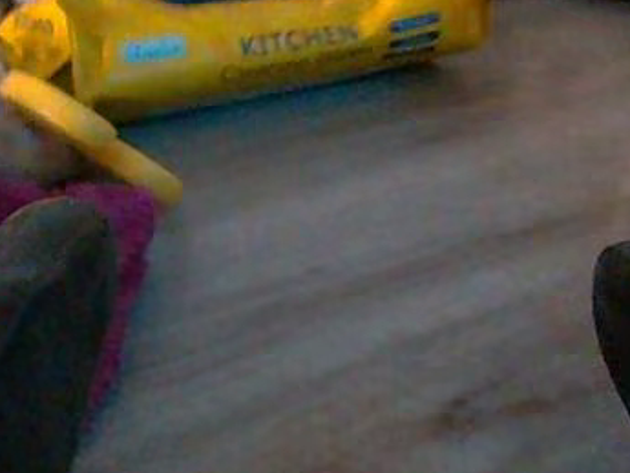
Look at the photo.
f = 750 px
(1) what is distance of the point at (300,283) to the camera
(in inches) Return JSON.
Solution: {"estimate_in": 9.6}
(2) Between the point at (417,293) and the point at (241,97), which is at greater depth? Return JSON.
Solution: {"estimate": "point at (241,97)"}
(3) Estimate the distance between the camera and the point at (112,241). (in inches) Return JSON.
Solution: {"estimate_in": 3.8}
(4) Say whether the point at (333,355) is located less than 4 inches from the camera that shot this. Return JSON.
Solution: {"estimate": false}
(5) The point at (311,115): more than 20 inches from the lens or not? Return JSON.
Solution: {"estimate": false}
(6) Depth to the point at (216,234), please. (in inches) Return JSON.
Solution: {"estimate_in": 10.7}
